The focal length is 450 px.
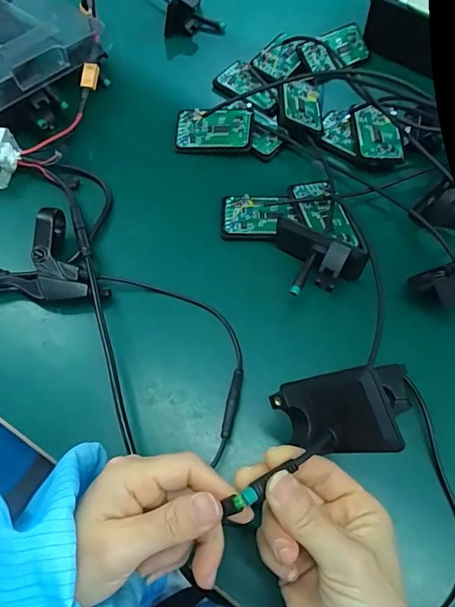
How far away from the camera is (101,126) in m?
0.49

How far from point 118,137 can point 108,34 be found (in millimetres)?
164

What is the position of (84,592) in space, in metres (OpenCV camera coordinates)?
(-0.067, 0.135, 0.209)

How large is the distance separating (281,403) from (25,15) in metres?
0.51

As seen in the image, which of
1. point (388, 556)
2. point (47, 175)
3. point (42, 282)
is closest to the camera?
point (388, 556)

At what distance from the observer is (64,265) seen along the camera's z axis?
385 millimetres

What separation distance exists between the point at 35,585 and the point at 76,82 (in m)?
0.47

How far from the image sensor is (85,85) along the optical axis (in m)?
0.48

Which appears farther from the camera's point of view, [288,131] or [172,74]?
[172,74]

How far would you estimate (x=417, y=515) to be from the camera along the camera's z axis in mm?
329

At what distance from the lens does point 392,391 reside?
13.45 inches

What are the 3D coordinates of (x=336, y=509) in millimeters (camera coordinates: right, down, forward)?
(60, 113, 246)

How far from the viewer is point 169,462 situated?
23.4cm

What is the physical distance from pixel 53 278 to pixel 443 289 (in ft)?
1.05

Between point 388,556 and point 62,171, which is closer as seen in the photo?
point 388,556

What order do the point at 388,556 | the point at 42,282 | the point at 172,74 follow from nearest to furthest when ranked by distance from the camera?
the point at 388,556, the point at 42,282, the point at 172,74

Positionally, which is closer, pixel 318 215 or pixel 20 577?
pixel 20 577

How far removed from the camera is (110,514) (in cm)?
22.0

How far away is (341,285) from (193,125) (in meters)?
0.23

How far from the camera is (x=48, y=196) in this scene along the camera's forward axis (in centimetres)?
44.3

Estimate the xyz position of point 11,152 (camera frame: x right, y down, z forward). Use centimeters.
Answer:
(-21.3, -14.9, 43.9)

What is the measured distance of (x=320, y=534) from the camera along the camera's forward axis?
0.714ft

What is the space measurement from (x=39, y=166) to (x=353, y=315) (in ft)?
1.10
